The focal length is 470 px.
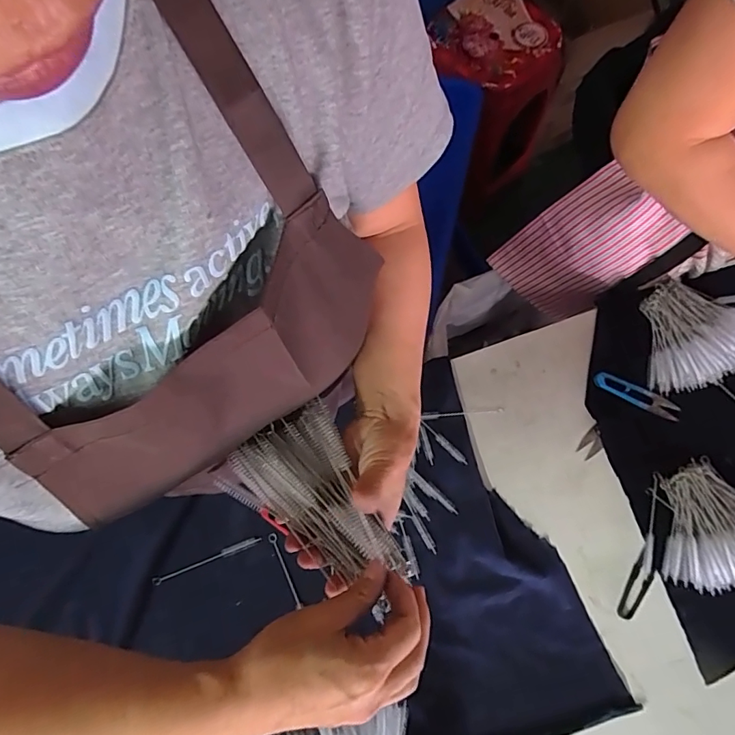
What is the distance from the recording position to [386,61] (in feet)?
0.838

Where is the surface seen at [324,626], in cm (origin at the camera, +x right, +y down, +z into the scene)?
(-2.5, 15.1, 27.4)

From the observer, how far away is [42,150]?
0.157 meters

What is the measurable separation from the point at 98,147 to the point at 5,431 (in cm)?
13.2

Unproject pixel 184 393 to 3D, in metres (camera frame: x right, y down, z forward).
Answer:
(-0.089, 0.012, 0.229)

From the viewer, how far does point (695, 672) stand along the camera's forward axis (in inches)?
22.34

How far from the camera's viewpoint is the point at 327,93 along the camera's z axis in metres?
0.217

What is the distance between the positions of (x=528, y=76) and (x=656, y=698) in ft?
3.749

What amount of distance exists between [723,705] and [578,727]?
0.567 feet

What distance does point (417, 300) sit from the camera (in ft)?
1.327

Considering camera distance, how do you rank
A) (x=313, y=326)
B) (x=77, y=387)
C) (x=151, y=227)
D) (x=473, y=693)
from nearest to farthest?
(x=151, y=227) < (x=77, y=387) < (x=313, y=326) < (x=473, y=693)

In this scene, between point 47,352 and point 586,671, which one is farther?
point 586,671

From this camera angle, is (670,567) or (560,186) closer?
(670,567)

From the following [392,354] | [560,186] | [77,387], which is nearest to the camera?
[77,387]

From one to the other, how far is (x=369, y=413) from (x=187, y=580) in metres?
0.392

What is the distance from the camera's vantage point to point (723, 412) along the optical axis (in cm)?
64.6

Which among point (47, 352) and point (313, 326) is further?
point (313, 326)

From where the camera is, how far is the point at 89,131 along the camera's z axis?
161 mm

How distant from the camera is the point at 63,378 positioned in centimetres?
21.6

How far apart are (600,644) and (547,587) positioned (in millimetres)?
89

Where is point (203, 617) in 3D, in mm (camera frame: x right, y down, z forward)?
(-208, 316, 596)

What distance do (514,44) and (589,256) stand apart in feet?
2.109

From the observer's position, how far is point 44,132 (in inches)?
6.02
